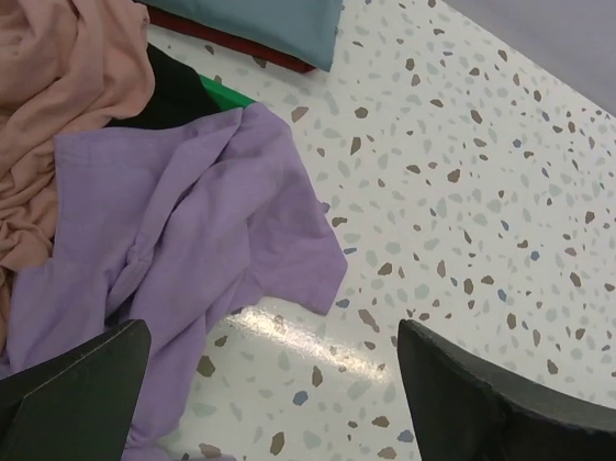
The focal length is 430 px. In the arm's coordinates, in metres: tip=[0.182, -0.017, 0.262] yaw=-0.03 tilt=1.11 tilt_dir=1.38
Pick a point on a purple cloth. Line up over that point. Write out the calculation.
Purple cloth: at (193, 221)
Going straight down, the gripper lands at: (197, 352)
Error right in the picture ≈ -0.018 m
Error up in the picture ≈ 0.089 m
Picture right, in the arm's axes = (cos(yaw), sin(yaw)) = (cos(-0.03), sin(-0.03)) = (1.000, -0.030)
Picture up, in the arm's axes = (-sin(yaw), cos(yaw)) = (0.030, 1.000)
Move = error right × picture right + error up × picture up = -0.018 × (1.000, -0.030) + 0.089 × (0.030, 1.000) = (-0.015, 0.090) m
New position = tip + move = (0.182, -0.017) + (-0.015, 0.090) = (0.167, 0.073) m
Distance to move = √((-0.015)² + 0.090²) = 0.091 m
Lined up before moving (within 0.02 m)? 0.091 ≥ 0.02, so no
